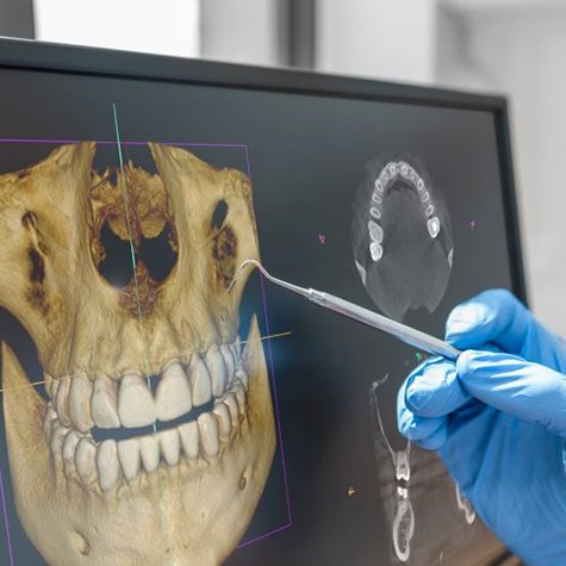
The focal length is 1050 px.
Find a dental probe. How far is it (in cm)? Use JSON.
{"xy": [361, 315], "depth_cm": 41.9}
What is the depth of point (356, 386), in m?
0.465
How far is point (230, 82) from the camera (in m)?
0.426
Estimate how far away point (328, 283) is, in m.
0.456
